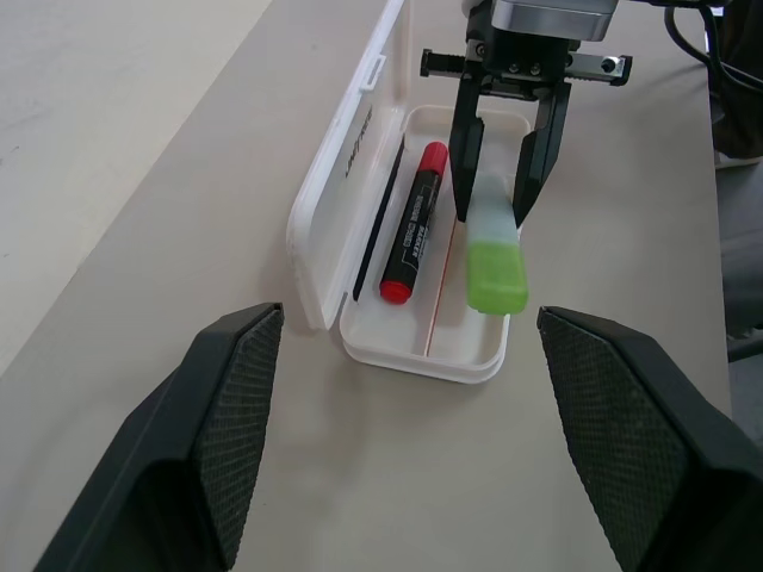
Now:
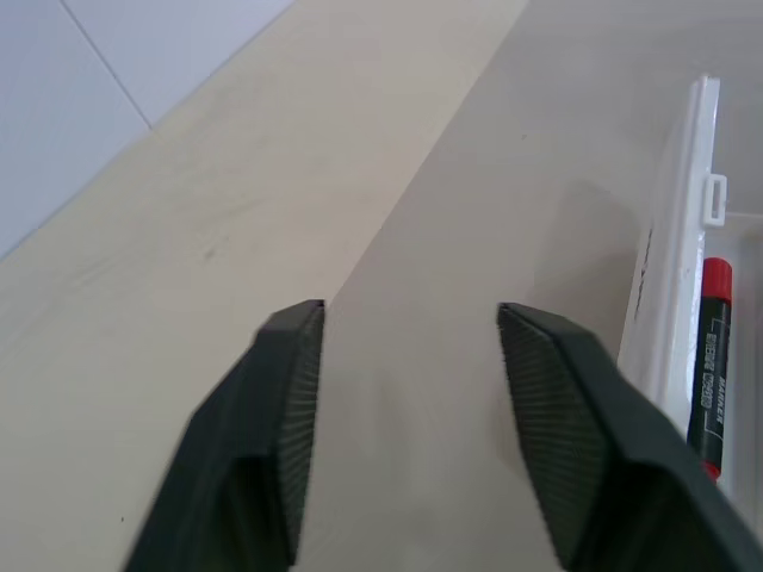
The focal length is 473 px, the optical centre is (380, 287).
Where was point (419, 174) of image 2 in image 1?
[213, 82]
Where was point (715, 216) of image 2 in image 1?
[370, 83]
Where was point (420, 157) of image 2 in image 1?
[215, 66]
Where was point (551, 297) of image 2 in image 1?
hidden
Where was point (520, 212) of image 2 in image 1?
[299, 113]
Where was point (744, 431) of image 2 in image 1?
[435, 263]
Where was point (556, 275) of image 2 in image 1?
hidden
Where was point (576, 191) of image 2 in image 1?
hidden
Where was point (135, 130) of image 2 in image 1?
out of view
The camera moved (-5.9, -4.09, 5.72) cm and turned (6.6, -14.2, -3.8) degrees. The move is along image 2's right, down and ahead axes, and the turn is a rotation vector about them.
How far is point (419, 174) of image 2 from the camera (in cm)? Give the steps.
Same point in image 1: (213, 82)
Lens distortion: small
Corrected for the turn = (213, 82) rotated by (-6.6, 14.2, 3.8) degrees = (351, 146)
Parallax in x = 351 - 419 = -68 px
Pixels from centre = 351 - 380 = -29 px
Depth = (focal length · move right - pixels from centre · move ahead) / parallax = (473 · (-5.9) - (-29) · 5.72) / (-68) = (-2790.7 - (-165.88)) / (-68) = -2624.82 / (-68) = 38.6 cm
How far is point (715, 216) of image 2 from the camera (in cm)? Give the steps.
Same point in image 1: (370, 83)
Lens distortion: small
Corrected for the turn = (370, 83) rotated by (-6.6, 14.2, 3.8) degrees = (499, 144)
Parallax in x = 499 - 715 = -216 px
Pixels from centre = 499 - 380 = 119 px
Depth = (focal length · move right - pixels from centre · move ahead) / parallax = (473 · (-5.9) - 119 · 5.72) / (-216) = (-2790.7 - 680.68) / (-216) = -3471.38 / (-216) = 16.1 cm
